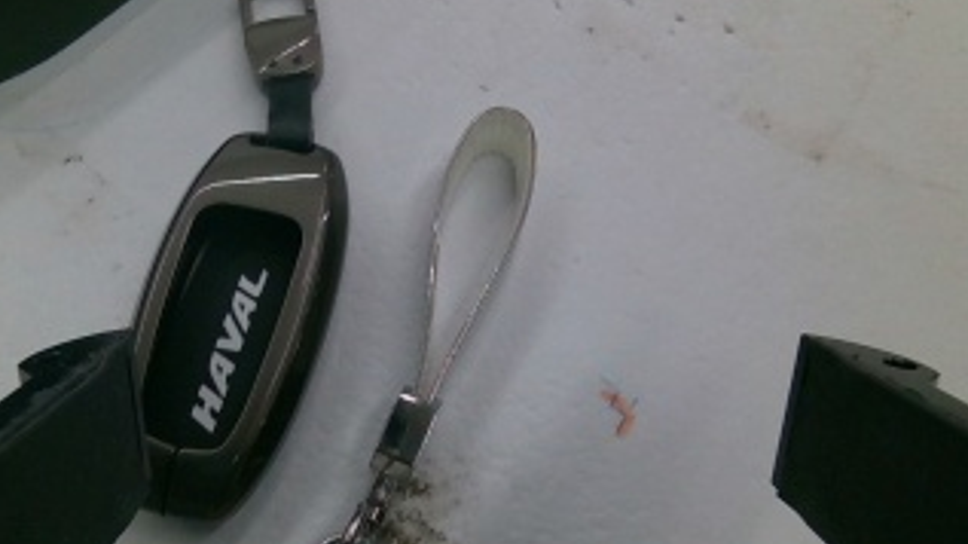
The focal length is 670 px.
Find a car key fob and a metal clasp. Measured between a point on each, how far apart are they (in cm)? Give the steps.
Car key fob: at (233, 310), depth ≈ 14.4 cm
Metal clasp: at (282, 41), depth ≈ 17.8 cm
Difference in the image plane ≈ 7.3 cm
Depth difference = 17.8 − 14.4 = 3.4 cm
Total distance = √(difference in the image plane² + depth difference²) = √(7.3² + 3.4²) = 8.1 cm
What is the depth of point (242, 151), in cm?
15.5
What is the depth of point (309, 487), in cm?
14.4
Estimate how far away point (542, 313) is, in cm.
15.8
